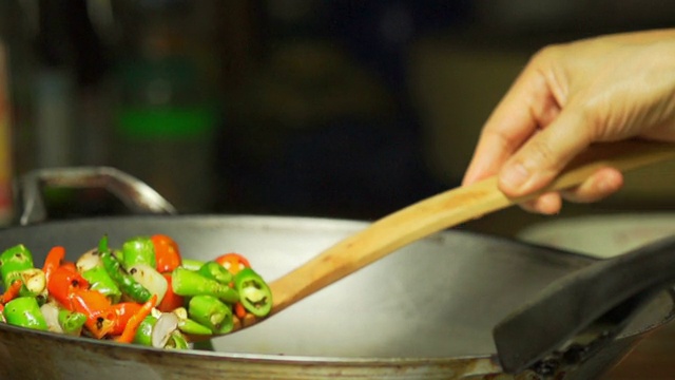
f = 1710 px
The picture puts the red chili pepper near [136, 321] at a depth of 79 cm.
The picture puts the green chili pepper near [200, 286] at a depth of 83 cm.
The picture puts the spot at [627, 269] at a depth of 71 cm.
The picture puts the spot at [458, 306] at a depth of 97 cm.
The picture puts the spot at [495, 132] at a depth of 102 cm.
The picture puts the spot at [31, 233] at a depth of 91 cm.
